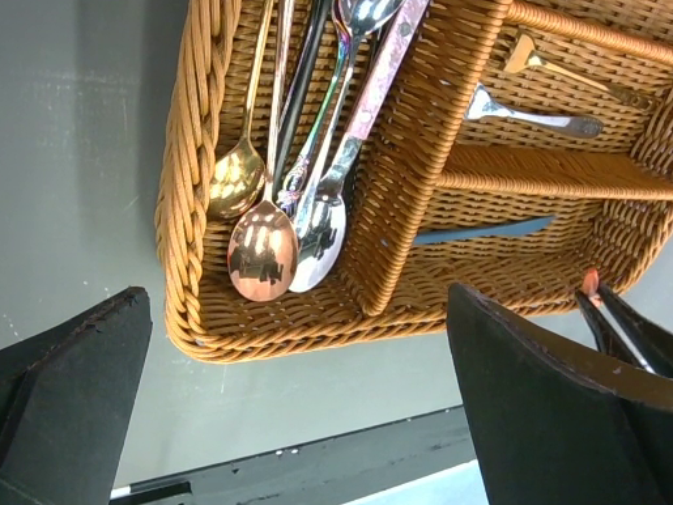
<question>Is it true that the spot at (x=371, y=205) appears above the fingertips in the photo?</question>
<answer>yes</answer>
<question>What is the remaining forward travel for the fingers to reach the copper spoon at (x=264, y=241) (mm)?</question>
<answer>88 millimetres</answer>
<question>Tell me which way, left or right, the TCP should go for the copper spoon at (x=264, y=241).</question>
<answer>left</answer>
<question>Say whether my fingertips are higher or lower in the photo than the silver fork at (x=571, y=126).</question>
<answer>lower</answer>
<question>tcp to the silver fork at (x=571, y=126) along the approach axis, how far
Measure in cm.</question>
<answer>20.7 centimetres</answer>
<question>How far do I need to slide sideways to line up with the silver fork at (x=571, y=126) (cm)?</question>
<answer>right 19.3 centimetres</answer>
